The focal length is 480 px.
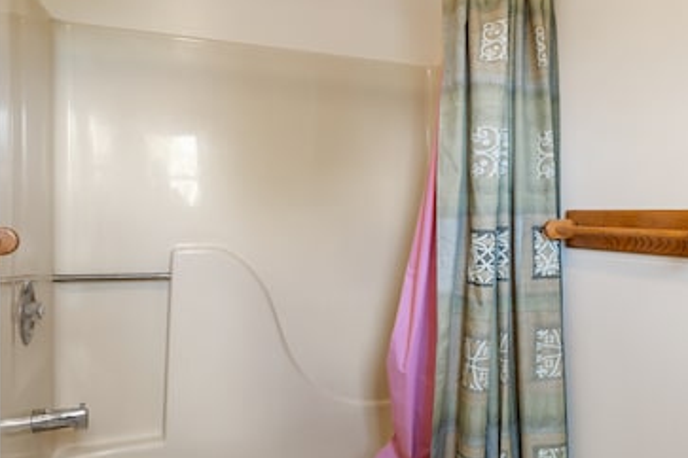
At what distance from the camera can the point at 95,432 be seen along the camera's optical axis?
1.69 meters

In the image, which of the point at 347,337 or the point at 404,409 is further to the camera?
the point at 347,337

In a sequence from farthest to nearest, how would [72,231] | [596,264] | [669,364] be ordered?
[72,231]
[596,264]
[669,364]

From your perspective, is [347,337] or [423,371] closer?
[423,371]

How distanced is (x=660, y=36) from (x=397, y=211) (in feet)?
3.78

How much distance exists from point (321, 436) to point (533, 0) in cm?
165

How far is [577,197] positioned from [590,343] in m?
0.40

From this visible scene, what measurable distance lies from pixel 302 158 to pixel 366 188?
287 millimetres

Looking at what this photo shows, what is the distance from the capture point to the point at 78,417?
50.6 inches

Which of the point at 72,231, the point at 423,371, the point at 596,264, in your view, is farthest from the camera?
the point at 72,231

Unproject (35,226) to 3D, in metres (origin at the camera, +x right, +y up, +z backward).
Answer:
(-0.86, 0.01, -1.46)

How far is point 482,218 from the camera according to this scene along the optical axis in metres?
1.20

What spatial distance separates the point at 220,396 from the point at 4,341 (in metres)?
0.78

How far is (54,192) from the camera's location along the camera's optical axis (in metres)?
1.68

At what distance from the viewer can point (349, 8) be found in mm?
1907

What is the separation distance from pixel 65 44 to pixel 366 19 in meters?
1.06

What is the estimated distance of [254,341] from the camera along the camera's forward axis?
1.78 metres

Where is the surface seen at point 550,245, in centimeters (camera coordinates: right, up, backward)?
(57, -4, -125)

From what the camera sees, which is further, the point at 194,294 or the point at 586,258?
the point at 194,294

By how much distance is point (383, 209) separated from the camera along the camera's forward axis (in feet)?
6.54

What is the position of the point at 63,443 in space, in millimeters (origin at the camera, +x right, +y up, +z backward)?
(-906, -707, -1676)

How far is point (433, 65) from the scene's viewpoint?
1981 mm

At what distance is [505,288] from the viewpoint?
48.1 inches
